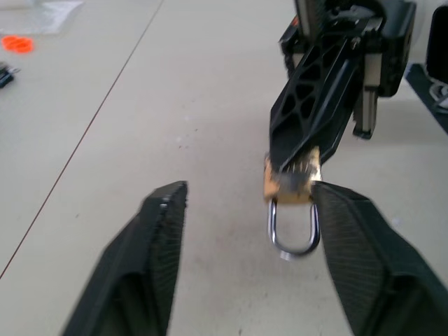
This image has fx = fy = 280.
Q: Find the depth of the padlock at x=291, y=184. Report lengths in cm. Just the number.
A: 10.6
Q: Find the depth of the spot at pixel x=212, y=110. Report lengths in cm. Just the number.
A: 30.9
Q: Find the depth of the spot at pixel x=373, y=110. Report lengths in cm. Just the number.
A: 14.7
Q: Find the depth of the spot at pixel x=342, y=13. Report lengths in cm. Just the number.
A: 13.0
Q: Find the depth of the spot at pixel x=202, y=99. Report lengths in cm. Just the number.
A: 32.2
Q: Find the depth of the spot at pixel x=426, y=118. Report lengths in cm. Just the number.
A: 30.1
